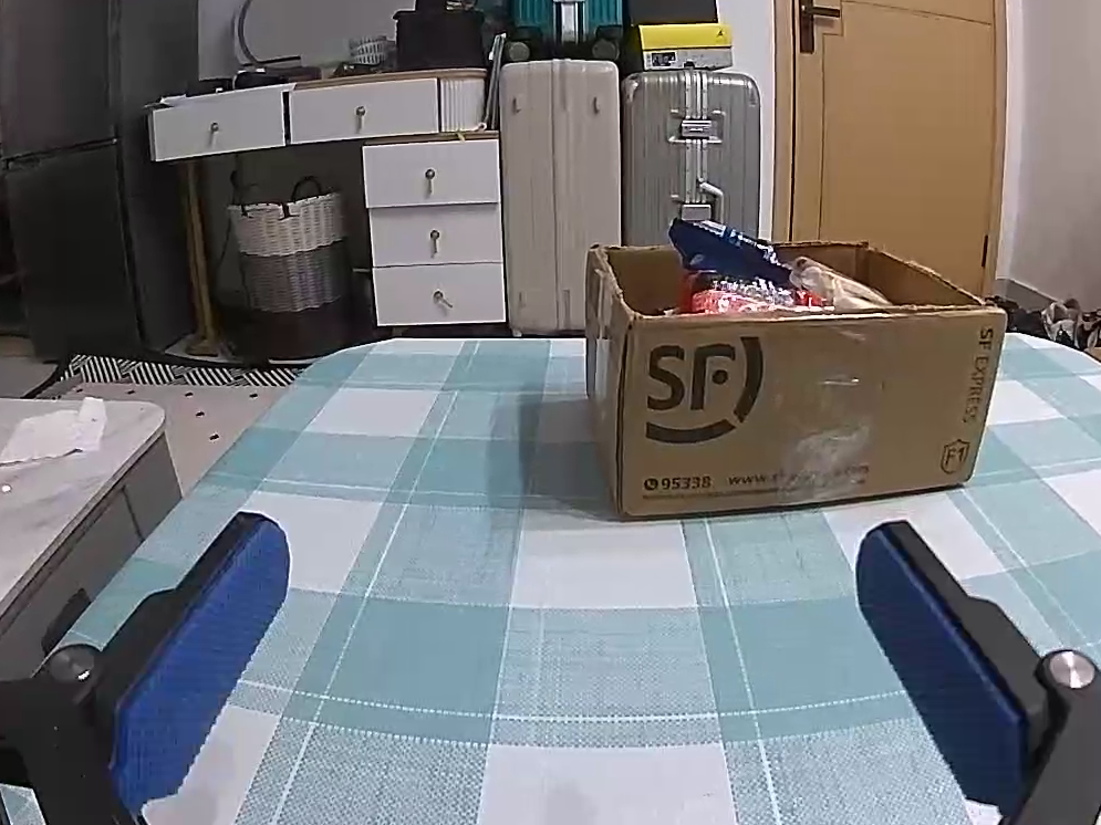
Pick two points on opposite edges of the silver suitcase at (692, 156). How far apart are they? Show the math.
Real size: about 41.7 cm
Edges: (623, 158), (759, 155)
Apparent size = sqrt((759 - 623)^2 + (158 - 155)^2) = 136 px
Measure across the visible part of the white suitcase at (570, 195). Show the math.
Real size: about 34.0 cm
Edges: (503, 197), (619, 195)
Apparent size = sqrt((619 - 503)^2 + (197 - 195)^2) = 116 px
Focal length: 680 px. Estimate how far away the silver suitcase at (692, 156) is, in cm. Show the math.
Depth = focal length * real size / apparent size = 680 * 41.7 / 136 = 208.5 cm
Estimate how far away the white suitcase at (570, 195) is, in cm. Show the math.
Depth = focal length * real size / apparent size = 680 * 34.0 / 116 = 199.3 cm
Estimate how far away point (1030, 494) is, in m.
0.355
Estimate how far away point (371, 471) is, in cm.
42.7
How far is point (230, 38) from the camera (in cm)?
212.8
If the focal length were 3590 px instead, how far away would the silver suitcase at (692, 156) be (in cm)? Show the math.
Depth = focal length * real size / apparent size = 3590 * 41.7 / 136 = 1100.8 cm
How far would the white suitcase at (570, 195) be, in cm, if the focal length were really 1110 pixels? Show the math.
Depth = focal length * real size / apparent size = 1110 * 34.0 / 116 = 325.3 cm
